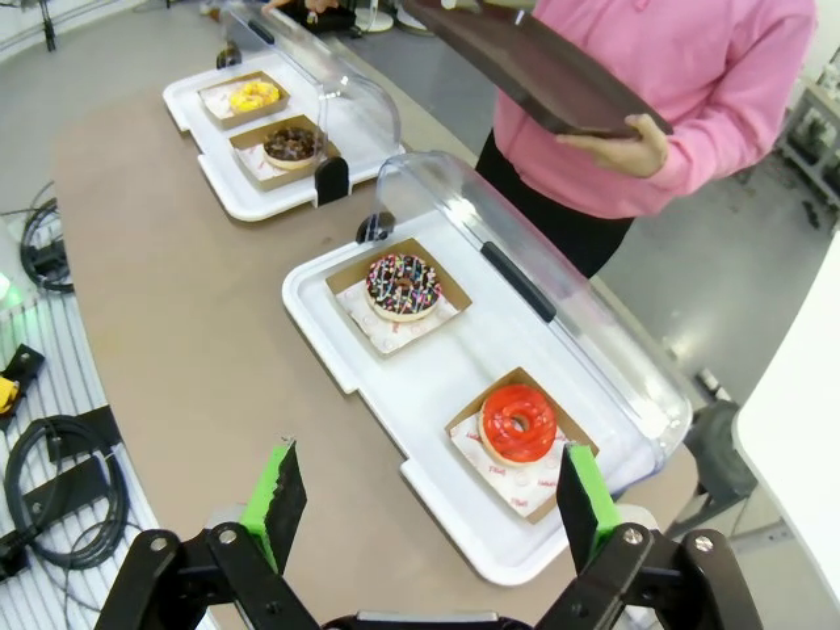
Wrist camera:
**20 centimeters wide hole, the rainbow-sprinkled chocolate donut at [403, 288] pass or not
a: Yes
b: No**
a

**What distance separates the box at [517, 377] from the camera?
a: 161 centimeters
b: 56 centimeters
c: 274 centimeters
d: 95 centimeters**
b

